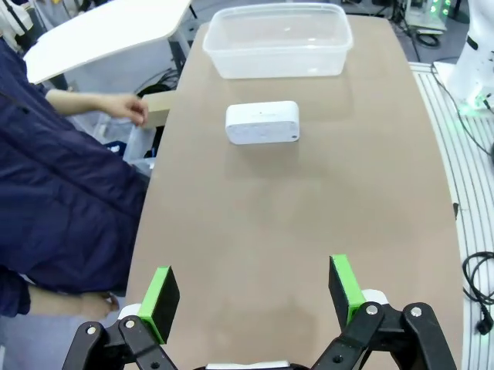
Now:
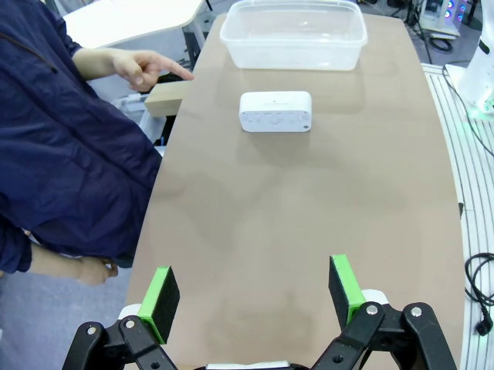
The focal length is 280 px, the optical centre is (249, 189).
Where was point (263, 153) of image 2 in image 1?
[252, 165]
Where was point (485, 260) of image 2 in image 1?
[482, 259]
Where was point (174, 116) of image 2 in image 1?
[162, 127]
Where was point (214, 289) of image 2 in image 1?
[209, 306]
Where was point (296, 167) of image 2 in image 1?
[286, 178]
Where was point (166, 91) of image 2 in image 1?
[154, 101]
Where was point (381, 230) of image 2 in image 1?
[376, 238]
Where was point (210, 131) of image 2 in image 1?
[198, 145]
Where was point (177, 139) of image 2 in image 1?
[165, 156]
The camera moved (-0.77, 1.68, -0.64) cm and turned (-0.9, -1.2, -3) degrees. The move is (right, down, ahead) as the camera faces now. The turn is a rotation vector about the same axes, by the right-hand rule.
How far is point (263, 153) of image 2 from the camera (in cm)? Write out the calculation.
In image 1: (252, 165)
Lens distortion: small
Without the rotation = (252, 165) rotated by (0.9, 1.2, 3) degrees = (259, 161)
Shift in y = 161 - 153 = 8 px, too small to triangulate
Depth ≈ 53.7 cm
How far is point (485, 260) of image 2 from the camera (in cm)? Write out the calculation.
In image 1: (482, 259)
Lens distortion: too large to triangulate
Depth ≈ 48.0 cm
